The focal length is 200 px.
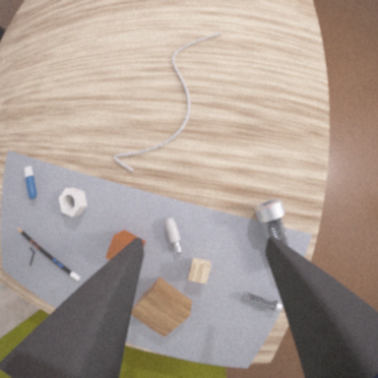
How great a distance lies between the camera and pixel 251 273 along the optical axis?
0.733ft

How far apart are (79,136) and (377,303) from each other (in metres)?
1.748

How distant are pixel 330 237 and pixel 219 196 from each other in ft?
3.057

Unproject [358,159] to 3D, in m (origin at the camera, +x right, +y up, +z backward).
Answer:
(0.890, 0.153, -0.797)

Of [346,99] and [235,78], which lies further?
[346,99]

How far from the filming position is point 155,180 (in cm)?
23.3

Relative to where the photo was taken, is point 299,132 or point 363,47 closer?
point 299,132

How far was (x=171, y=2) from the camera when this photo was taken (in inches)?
8.79

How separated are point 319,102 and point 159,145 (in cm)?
21.2

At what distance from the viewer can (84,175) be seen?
0.788ft

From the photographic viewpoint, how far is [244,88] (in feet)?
0.718

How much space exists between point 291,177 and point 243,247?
100mm

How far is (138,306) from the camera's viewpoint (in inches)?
8.00

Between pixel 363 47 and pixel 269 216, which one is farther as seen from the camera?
pixel 363 47

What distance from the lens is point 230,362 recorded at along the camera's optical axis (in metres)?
0.229

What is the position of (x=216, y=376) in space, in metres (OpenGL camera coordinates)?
(0.081, -0.598, -0.447)

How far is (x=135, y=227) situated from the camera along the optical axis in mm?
235
